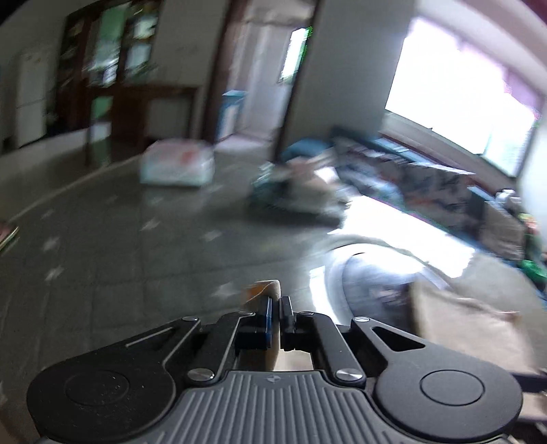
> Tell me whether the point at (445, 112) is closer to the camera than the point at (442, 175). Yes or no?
No.
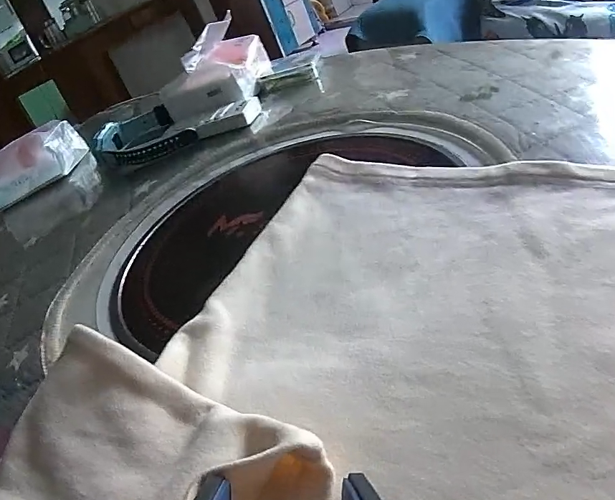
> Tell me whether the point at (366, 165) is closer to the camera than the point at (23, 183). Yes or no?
Yes.
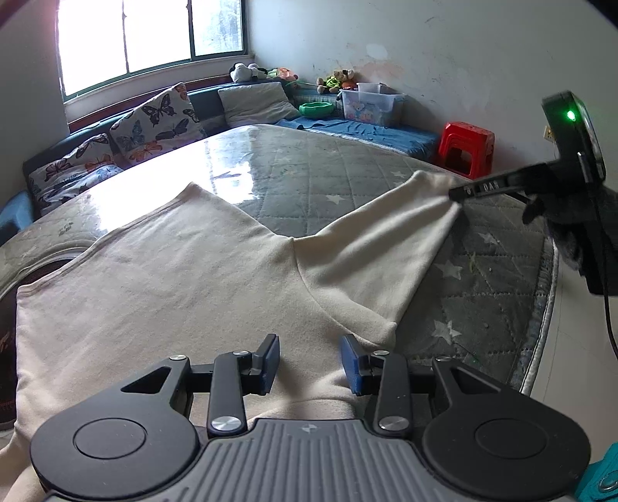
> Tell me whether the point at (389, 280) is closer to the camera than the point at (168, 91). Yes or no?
Yes.
